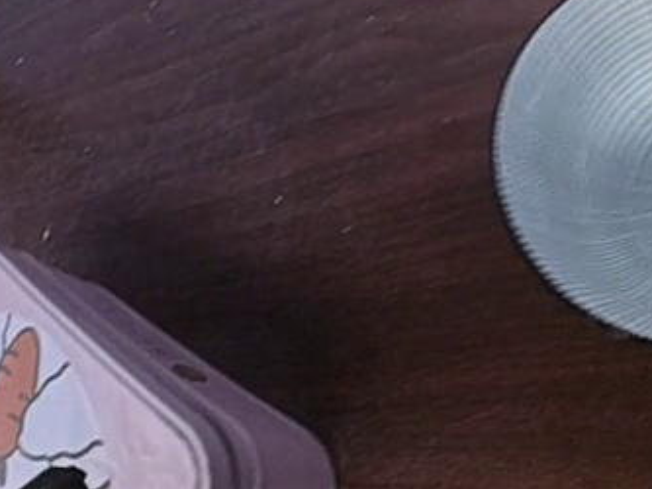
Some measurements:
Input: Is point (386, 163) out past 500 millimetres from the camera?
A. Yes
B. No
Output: B.
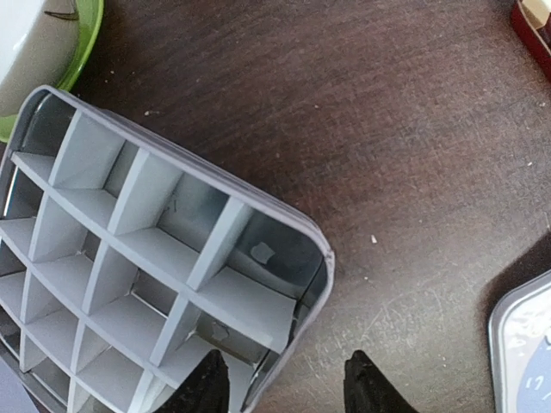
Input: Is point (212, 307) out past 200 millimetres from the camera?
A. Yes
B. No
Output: B.
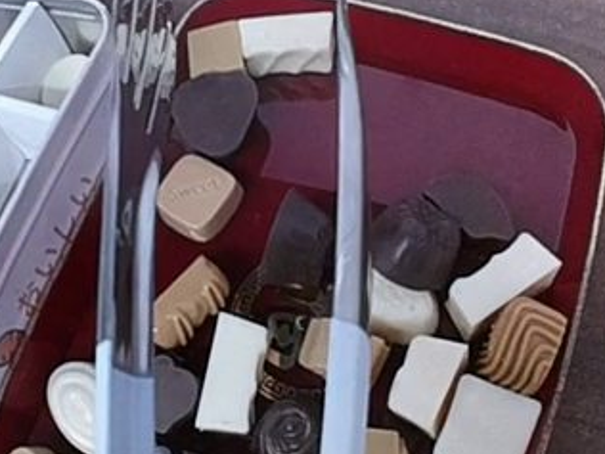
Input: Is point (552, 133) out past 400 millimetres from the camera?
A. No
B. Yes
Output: A.
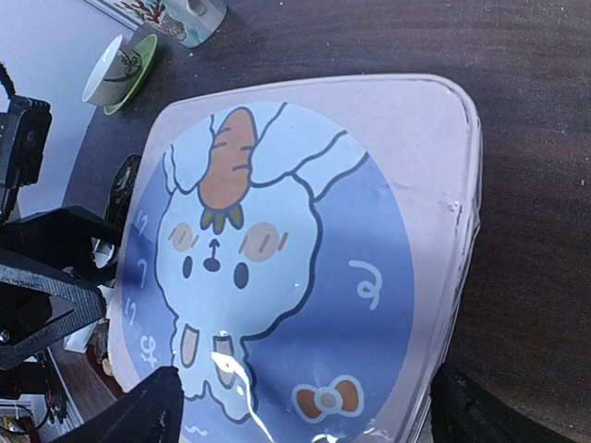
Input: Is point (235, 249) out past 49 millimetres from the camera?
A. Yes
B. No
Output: A.
